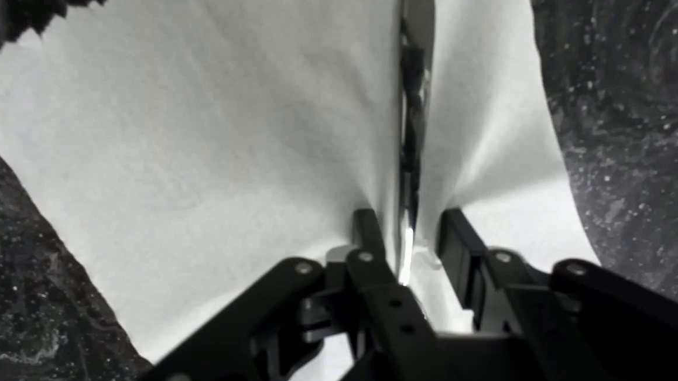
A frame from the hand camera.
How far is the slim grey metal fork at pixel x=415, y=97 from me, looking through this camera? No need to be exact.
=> 15 centimeters.
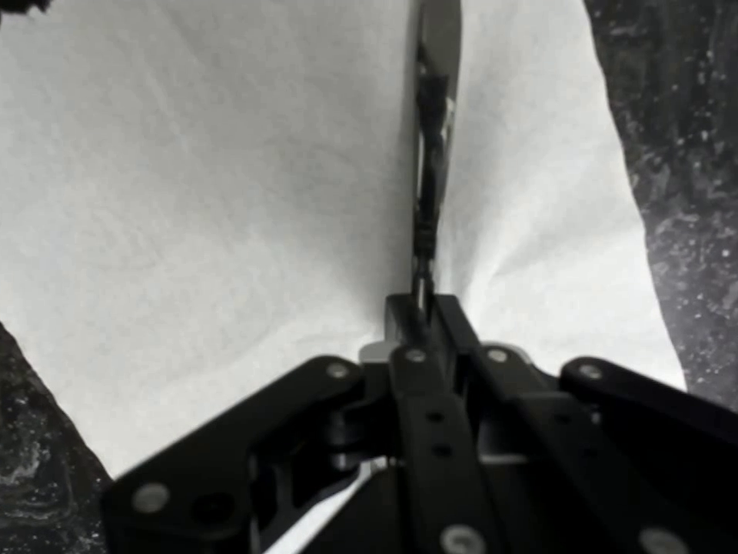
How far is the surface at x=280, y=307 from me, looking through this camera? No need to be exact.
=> 18 centimeters.
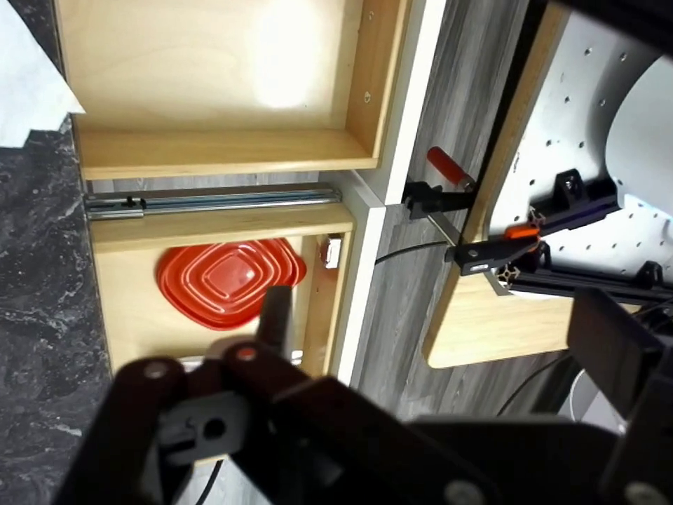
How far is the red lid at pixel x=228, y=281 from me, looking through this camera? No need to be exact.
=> 65 centimeters.
